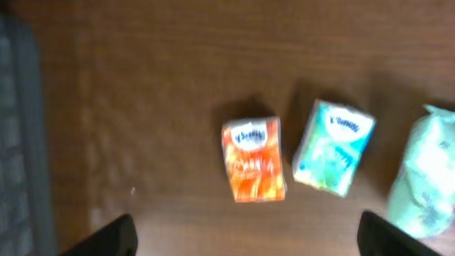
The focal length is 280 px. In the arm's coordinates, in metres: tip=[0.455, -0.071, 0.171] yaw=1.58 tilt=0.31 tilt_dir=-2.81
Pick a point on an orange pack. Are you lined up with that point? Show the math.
Orange pack: at (251, 135)
Where the gripper would land: (265, 140)
Offset right in the image: about -0.013 m
Offset up in the image: about 0.004 m
Image right, in the arm's axes = (cos(yaw), sin(yaw)) = (cos(1.58), sin(1.58)) = (-0.009, 1.000)
Image up, in the arm's axes = (-sin(yaw), cos(yaw)) = (-1.000, -0.009)
Move = offset right * image right + offset up * image up = -0.013 * (-0.009, 1.000) + 0.004 * (-1.000, -0.009) = (-0.004, -0.013) m
Goal = tip + move = (0.455, -0.071) + (-0.004, -0.013) = (0.451, -0.084) m
Distance to move = sqrt((-0.004)^2 + (-0.013)^2) = 0.014 m
Lined up (within 0.02 m)? 0.014 < 0.02, so yes
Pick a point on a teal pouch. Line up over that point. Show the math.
Teal pouch: at (339, 126)
Where the gripper would land: (265, 140)
Offset right in the image: about 0.064 m
Offset up in the image: about 0.015 m
Image right, in the arm's axes = (cos(yaw), sin(yaw)) = (cos(1.58), sin(1.58)) = (-0.009, 1.000)
Image up, in the arm's axes = (-sin(yaw), cos(yaw)) = (-1.000, -0.009)
Move = offset right * image right + offset up * image up = 0.064 * (-0.009, 1.000) + 0.015 * (-1.000, -0.009) = (-0.016, 0.064) m
Goal = tip + move = (0.455, -0.071) + (-0.016, 0.064) = (0.439, -0.007) m
Distance to move = sqrt((-0.016)^2 + 0.064^2) = 0.066 m
Lined up to begin with (within 0.02 m)? 0.066 >= 0.02, so no
